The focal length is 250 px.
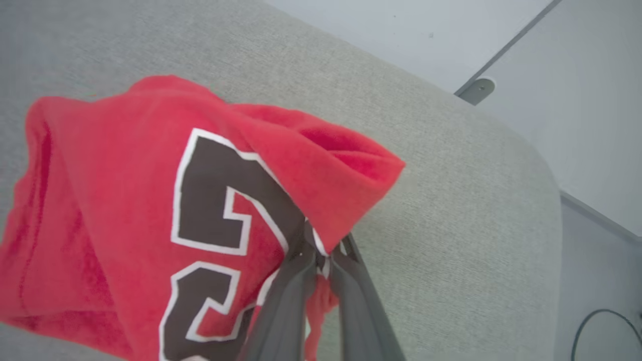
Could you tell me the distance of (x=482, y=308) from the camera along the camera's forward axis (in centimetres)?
21.2

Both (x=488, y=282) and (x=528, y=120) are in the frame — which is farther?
(x=528, y=120)

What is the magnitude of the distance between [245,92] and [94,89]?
4.57 inches

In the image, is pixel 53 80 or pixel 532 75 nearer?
pixel 53 80

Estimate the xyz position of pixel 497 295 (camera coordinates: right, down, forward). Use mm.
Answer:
(160, 88, 220)

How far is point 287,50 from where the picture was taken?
0.25 meters

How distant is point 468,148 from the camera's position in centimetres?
26.3

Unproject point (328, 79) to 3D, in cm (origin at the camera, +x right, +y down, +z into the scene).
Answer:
(0.7, -11.9, 24.7)

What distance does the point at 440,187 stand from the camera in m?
0.23

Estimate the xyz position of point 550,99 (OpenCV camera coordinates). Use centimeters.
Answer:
(43.7, -18.8, 45.5)

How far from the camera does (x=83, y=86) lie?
189 mm

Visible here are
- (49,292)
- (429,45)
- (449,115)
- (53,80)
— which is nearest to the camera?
(49,292)

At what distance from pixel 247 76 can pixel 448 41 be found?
34.8 cm

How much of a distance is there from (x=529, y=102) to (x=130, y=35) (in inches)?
25.12

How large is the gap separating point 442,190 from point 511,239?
8.8cm

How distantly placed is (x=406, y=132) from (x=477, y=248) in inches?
5.10

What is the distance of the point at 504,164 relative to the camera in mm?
271

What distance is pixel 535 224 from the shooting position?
25.6 centimetres

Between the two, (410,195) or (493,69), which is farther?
(493,69)

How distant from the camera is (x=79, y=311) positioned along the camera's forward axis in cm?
13.9

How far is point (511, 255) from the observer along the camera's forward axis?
0.24m

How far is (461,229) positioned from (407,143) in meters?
0.10

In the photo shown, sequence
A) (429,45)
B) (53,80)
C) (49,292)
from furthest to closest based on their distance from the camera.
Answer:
(429,45), (53,80), (49,292)
